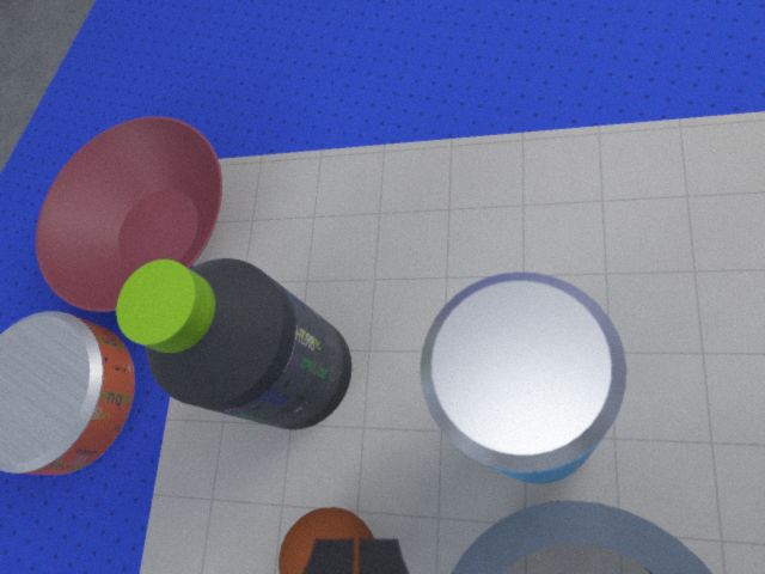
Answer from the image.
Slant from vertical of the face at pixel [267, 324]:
35°
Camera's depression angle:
66°
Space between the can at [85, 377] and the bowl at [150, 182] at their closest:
6 mm
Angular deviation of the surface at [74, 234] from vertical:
47°
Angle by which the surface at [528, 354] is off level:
0°
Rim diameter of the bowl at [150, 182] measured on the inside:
116 mm
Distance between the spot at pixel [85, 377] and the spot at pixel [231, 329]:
136 mm
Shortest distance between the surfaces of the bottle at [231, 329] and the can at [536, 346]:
65 mm
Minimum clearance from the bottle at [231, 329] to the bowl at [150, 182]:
39 mm
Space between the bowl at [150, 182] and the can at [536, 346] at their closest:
157 mm
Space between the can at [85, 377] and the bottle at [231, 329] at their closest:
64 mm
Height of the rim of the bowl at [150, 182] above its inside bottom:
29 mm
